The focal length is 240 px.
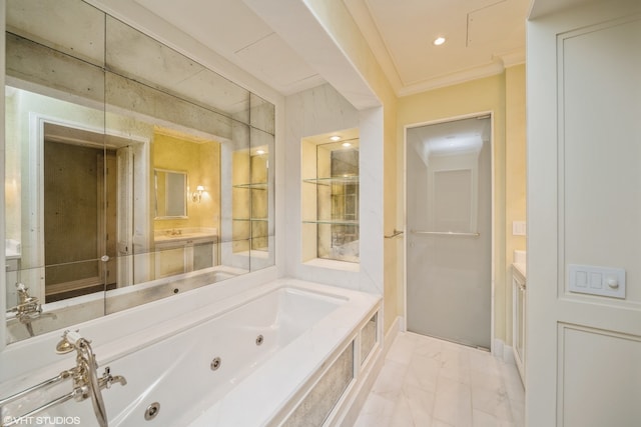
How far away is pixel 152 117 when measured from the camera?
1470mm

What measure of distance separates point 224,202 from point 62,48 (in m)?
1.15

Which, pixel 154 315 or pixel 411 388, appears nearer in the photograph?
pixel 154 315

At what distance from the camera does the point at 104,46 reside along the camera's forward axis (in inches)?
49.1

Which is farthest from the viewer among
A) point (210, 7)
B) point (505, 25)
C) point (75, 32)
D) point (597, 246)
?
point (505, 25)

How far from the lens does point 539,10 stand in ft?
3.23

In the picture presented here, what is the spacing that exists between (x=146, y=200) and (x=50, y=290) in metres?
0.59

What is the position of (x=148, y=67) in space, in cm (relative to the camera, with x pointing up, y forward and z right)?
(89, 143, -105)

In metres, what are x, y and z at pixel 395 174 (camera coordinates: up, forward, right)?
(0.41, 2.46, 0.78)

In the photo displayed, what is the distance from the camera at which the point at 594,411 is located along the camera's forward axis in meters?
0.94

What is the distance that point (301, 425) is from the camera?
101 centimetres

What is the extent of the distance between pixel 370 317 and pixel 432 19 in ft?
7.07

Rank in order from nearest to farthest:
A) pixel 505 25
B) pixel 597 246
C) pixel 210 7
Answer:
1. pixel 597 246
2. pixel 210 7
3. pixel 505 25

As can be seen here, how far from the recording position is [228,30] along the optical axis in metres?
1.57

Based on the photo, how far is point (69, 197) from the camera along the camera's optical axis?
1.14 metres

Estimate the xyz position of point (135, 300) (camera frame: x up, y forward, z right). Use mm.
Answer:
(-506, 1365, -1072)

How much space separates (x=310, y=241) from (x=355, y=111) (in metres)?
1.35

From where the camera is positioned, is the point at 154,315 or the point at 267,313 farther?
the point at 267,313

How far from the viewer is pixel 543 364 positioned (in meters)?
1.01

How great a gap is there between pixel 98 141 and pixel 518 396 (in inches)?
121

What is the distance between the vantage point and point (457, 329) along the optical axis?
2.32 meters

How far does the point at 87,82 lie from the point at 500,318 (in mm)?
3343

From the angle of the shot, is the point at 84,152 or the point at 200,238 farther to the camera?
the point at 200,238
